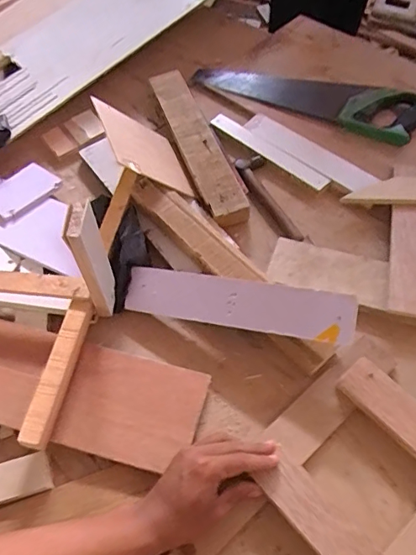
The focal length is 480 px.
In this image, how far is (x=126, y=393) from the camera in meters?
0.60

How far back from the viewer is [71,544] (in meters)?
0.42

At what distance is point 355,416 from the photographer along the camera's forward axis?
1.904ft

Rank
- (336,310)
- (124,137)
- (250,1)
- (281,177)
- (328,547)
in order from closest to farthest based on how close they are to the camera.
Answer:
(328,547), (336,310), (124,137), (281,177), (250,1)

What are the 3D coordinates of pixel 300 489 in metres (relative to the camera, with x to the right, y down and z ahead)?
(0.101, 0.231, 0.524)

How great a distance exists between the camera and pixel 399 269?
0.66 meters

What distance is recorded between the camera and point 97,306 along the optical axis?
0.61m

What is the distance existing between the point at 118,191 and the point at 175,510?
465 mm

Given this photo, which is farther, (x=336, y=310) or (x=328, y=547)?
(x=336, y=310)

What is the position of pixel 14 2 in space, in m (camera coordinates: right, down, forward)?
(-0.451, -0.641, 1.115)

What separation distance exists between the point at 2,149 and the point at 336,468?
714 millimetres

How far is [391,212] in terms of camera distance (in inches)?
28.58

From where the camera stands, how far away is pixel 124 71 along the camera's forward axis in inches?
36.31

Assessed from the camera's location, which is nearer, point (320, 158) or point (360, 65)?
point (320, 158)

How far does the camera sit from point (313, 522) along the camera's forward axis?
0.51 meters

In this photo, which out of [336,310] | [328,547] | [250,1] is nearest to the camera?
[328,547]

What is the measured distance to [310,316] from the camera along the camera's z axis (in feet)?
1.89

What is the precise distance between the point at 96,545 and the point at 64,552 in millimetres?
30

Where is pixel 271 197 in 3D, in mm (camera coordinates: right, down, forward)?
(102, -130, 780)

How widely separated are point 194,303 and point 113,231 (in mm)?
172

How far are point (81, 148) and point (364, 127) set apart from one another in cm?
49.6

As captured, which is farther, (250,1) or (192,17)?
(250,1)

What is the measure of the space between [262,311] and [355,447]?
0.632 feet
